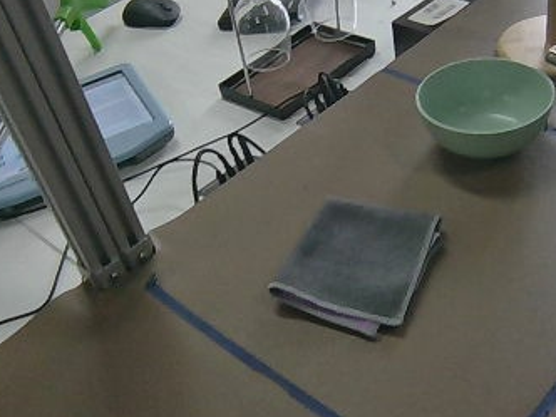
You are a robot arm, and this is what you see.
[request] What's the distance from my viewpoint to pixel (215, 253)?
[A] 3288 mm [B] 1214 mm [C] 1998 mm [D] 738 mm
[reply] [D] 738 mm
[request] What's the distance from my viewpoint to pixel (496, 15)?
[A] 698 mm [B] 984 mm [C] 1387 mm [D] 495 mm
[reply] [B] 984 mm
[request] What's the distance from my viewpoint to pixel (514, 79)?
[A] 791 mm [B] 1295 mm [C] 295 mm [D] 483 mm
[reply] [A] 791 mm
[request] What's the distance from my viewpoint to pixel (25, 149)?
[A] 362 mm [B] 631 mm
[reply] [B] 631 mm
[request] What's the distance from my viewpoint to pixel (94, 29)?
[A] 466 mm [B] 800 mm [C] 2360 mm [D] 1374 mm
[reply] [D] 1374 mm
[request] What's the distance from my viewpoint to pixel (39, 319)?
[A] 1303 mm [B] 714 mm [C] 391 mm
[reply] [B] 714 mm
